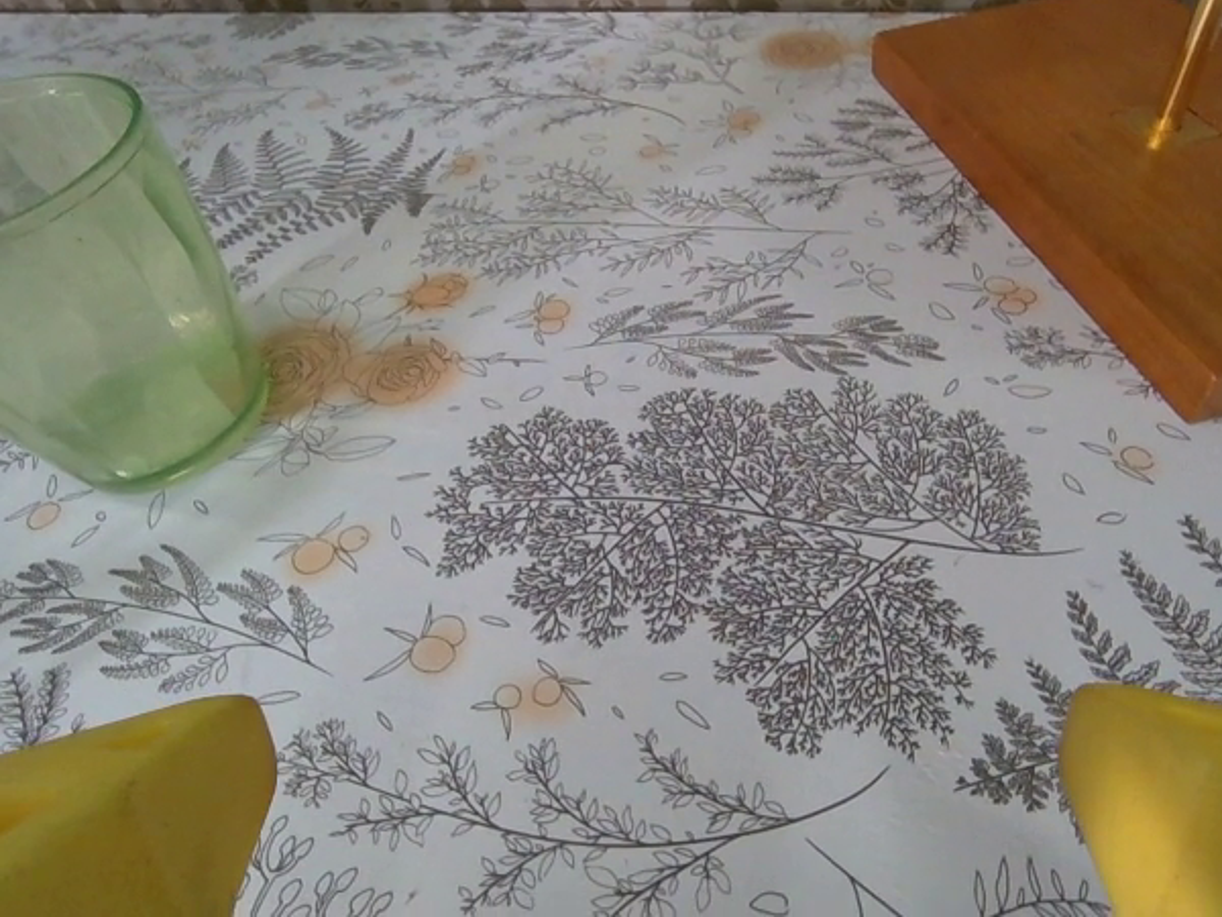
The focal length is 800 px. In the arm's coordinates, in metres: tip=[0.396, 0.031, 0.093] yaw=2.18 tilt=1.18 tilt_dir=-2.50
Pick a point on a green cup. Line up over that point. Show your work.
Green cup: pixel (102, 286)
Where the gripper would land: (705, 891)
Offset right in the picture ≈ -0.130 m
Offset up in the picture ≈ 0.113 m
Picture right, in the arm's axes = (cos(yaw), sin(yaw)) = (cos(2.18), sin(2.18)) = (-0.572, 0.820)
Picture up, in the arm's axes = (-sin(yaw), cos(yaw)) = (-0.820, -0.572)
Move = offset right * picture right + offset up * picture up = -0.130 * (-0.572, 0.820) + 0.113 * (-0.820, -0.572) = (-0.018, -0.171) m
Target = tip + move = (0.396, 0.031) + (-0.018, -0.171) = (0.378, -0.140) m
Distance to move = sqrt((-0.018)^2 + (-0.171)^2) = 0.172 m
Lined up to begin with (within 0.02 m)? 0.172 >= 0.02, so no
